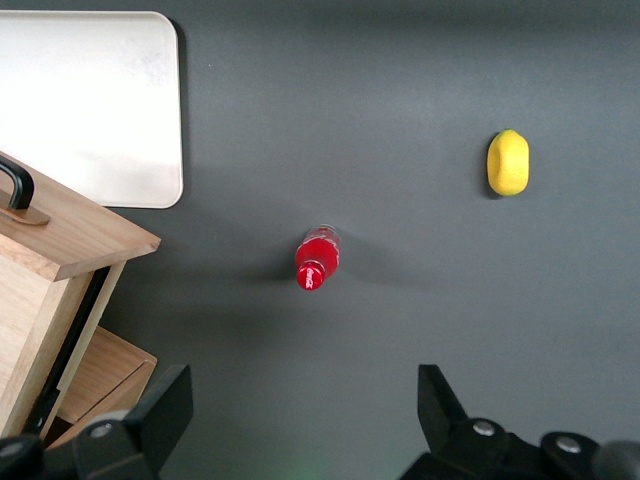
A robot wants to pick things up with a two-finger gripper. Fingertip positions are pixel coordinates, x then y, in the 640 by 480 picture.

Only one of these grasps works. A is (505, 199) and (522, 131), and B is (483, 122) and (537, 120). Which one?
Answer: A

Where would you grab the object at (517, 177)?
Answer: [[495, 196], [522, 131]]

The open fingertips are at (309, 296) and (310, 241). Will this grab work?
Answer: Yes

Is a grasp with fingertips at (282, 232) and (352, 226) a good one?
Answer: No

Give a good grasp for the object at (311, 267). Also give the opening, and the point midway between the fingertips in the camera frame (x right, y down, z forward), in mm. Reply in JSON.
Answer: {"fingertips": [[292, 249], [334, 288]], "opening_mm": 62, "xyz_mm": [-12, 31, 417]}

